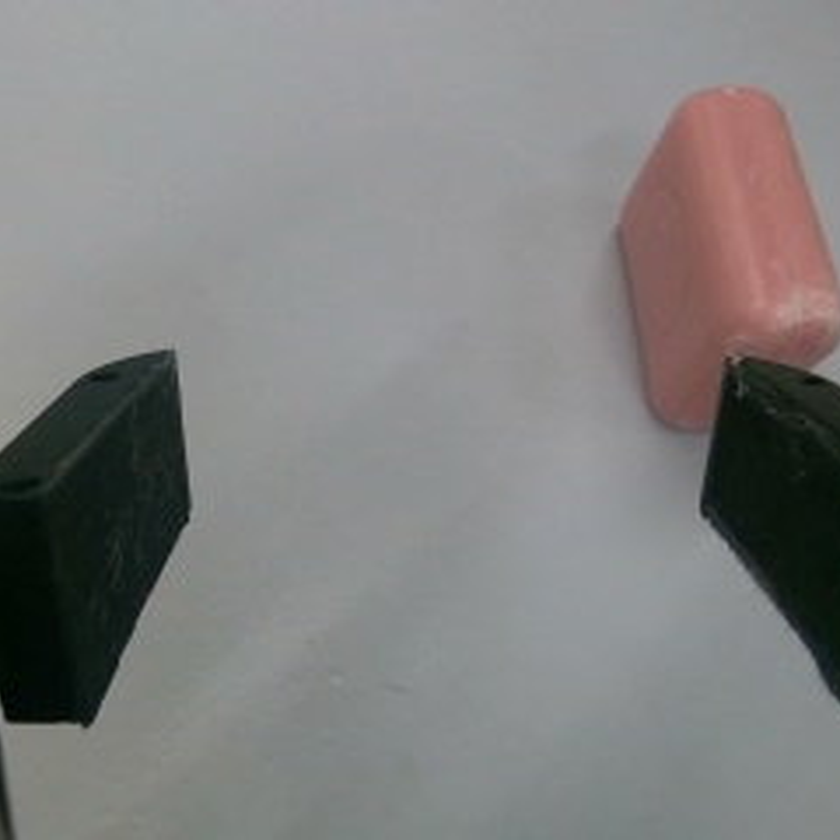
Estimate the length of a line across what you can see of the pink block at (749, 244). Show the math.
Physical span: about 5.3 cm
Endpoints: (628, 285), (820, 221)
Span in pixels = sqrt((820 - 628)^2 + (285 - 221)^2) = 202 px
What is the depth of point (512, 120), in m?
0.251
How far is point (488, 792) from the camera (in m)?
0.165
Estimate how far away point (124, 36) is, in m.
0.257
